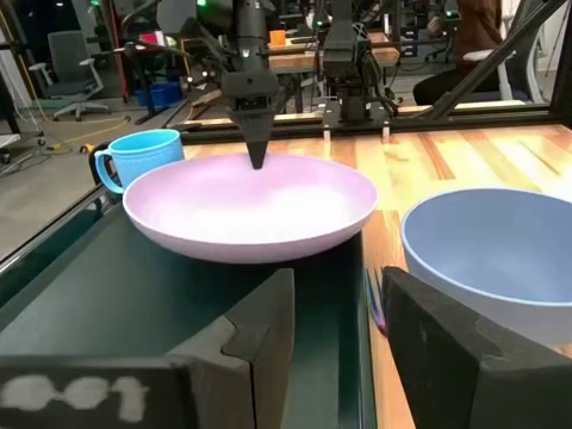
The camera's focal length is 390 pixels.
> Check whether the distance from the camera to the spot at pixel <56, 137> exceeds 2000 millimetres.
Yes
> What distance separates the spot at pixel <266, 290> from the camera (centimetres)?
8.8 centimetres
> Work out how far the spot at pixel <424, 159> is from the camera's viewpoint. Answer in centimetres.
58.8 centimetres
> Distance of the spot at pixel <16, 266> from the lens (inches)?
16.3 inches
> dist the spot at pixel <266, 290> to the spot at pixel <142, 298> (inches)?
12.1 inches
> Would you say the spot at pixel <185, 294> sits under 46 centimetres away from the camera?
Yes
